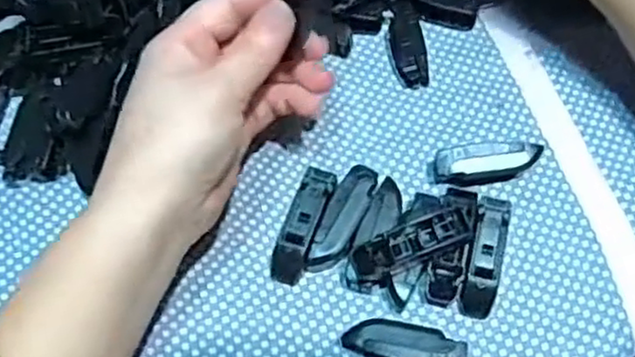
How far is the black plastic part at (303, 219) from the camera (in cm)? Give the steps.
Opposite edges: (322, 169), (279, 282)
Actual span ≈ 5.9 cm
Apparent span = √((322 − 279)² + (282 − 169)²) = 121 px
Focal length ≈ 690 px
Depth = focal length × actual span / apparent span = 690 × 5.9 / 121 = 33.6 cm
